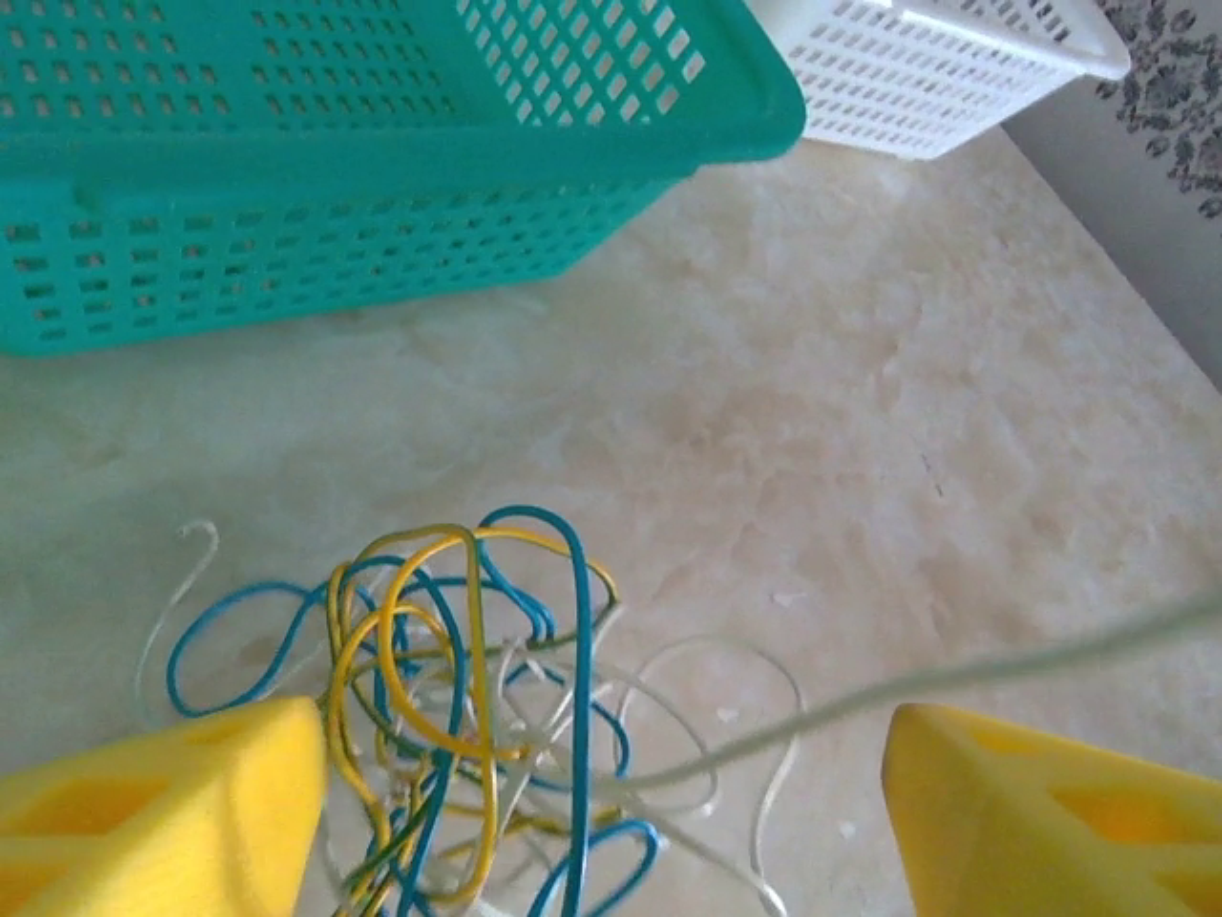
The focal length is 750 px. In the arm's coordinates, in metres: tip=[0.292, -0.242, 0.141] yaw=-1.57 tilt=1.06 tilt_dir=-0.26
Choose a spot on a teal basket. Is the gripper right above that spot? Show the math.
Teal basket: at (218, 163)
Spot straight below the gripper: (413, 819)
Offset right in the image ~ -0.068 m
Offset up in the image ~ 0.093 m
Image right, in the arm's axes = (cos(yaw), sin(yaw)) = (cos(-1.57), sin(-1.57)) = (0.001, -1.000)
Image up, in the arm's axes = (-sin(yaw), cos(yaw)) = (1.000, 0.001)
Move = offset right * image right + offset up * image up = -0.068 * (0.001, -1.000) + 0.093 * (1.000, 0.001) = (0.093, 0.068) m
Target = tip + move = (0.292, -0.242) + (0.093, 0.068) = (0.385, -0.174) m
Distance to move = sqrt(0.093**2 + 0.068**2) = 0.115 m
Lined up (within 0.02 m)? 0.115 >= 0.02, so no
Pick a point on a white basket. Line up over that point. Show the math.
White basket: at (905, 77)
Spot straight below the gripper: (413, 819)
Offset right in the image ~ 0.183 m
Offset up in the image ~ 0.338 m
Image right, in the arm's axes = (cos(yaw), sin(yaw)) = (cos(-1.57), sin(-1.57)) = (0.001, -1.000)
Image up, in the arm's axes = (-sin(yaw), cos(yaw)) = (1.000, 0.001)
Move = offset right * image right + offset up * image up = 0.183 * (0.001, -1.000) + 0.338 * (1.000, 0.001) = (0.338, -0.183) m
Target = tip + move = (0.292, -0.242) + (0.338, -0.183) = (0.630, -0.425) m
Distance to move = sqrt(0.338**2 + (-0.183)**2) = 0.384 m
Lined up already (within 0.02 m)? 0.384 >= 0.02, so no
